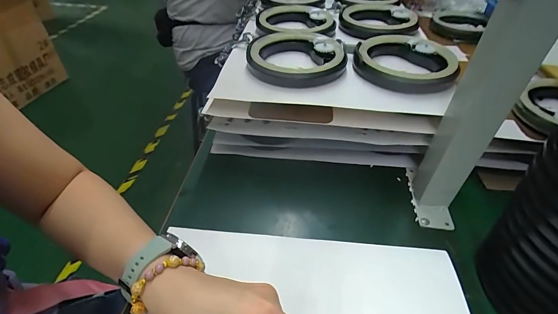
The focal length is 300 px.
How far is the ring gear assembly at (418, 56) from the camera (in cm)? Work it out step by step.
Endpoints: (353, 61), (459, 67)
Actual span ≈ 14.1 cm
Apparent span = sqrt((459 - 353)^2 + (67 - 61)^2) = 106 px
Distance from the camera = focal length * actual span / apparent span = 300 * 14.1 / 106 = 39.9 cm
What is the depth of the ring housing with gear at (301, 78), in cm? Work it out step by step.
Endpoints: (246, 59), (347, 59)
Actual span ≈ 13.6 cm
Apparent span = 347 - 246 = 101 px
Distance from the camera = focal length * actual span / apparent span = 300 * 13.6 / 101 = 40.4 cm
